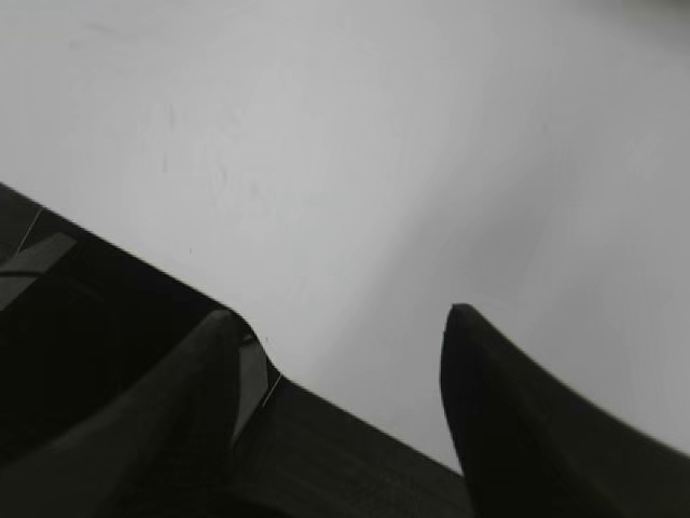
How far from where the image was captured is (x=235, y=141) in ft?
1.110

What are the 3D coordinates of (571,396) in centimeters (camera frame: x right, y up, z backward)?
(3.5, -2.5, -8.4)

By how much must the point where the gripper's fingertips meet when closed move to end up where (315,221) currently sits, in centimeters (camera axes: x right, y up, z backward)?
(-2.0, 3.7, -22.5)

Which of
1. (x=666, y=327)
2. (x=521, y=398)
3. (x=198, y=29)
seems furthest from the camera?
(x=666, y=327)

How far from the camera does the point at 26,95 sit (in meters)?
0.332

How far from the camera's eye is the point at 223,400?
107 millimetres

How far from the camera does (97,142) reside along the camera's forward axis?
337mm

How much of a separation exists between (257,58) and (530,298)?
237 millimetres

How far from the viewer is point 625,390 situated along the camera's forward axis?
1.197 ft

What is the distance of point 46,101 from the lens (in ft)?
1.091

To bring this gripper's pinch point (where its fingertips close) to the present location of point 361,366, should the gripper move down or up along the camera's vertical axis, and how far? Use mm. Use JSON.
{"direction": "down", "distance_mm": 61}

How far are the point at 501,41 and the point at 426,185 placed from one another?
3.96 inches

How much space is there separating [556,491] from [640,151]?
337mm

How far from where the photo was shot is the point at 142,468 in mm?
66

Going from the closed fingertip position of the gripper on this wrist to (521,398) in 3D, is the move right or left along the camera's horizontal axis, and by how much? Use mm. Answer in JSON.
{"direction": "right", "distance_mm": 28}

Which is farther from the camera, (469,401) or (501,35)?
(501,35)

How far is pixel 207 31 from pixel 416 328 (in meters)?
0.232

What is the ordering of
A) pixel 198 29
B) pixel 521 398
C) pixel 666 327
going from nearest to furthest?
pixel 521 398
pixel 198 29
pixel 666 327

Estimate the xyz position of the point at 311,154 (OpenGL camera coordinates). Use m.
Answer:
(-0.023, 0.054, -0.341)

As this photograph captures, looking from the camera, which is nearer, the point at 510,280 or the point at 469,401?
the point at 469,401

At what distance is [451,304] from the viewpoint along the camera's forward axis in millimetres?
355

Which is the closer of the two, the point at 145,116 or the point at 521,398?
the point at 521,398

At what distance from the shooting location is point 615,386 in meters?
0.365

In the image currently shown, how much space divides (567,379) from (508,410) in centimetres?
31.5

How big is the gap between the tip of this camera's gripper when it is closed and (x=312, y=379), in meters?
0.250

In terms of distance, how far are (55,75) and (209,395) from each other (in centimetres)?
30.9

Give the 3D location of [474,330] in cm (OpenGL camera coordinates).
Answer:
(2.5, -1.8, -10.5)
